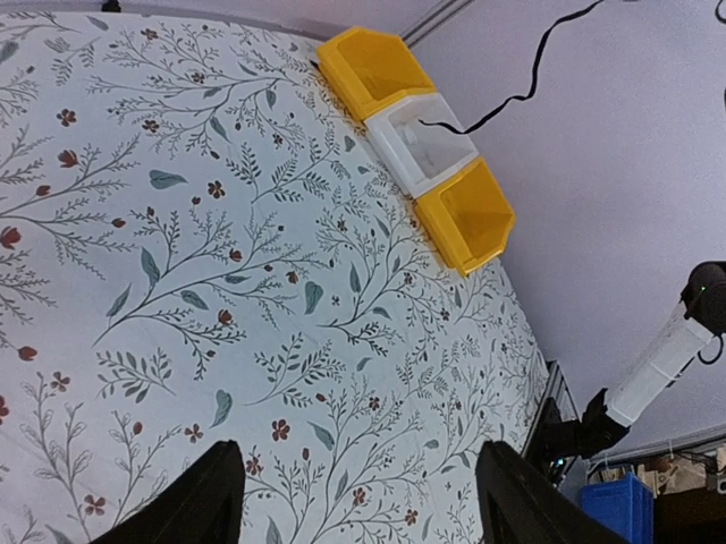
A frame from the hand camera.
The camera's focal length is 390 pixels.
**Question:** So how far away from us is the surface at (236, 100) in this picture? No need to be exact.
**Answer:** Around 36 centimeters.

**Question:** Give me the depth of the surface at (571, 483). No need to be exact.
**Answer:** Around 60 centimeters.

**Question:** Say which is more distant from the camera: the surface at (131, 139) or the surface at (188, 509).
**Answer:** The surface at (131, 139).

